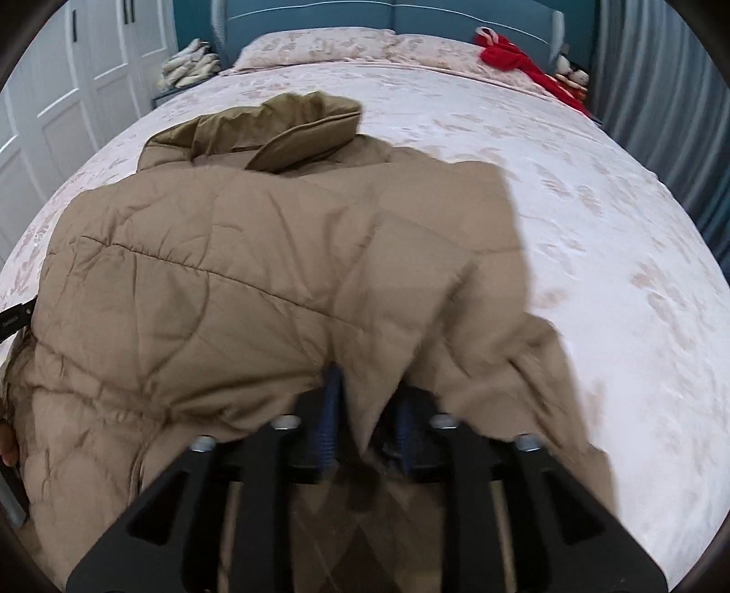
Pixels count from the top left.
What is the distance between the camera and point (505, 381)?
I'd estimate 11 cm.

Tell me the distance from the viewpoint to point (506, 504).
I'd say 5 cm.

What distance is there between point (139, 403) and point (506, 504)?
15 cm

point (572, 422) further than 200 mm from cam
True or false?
False.

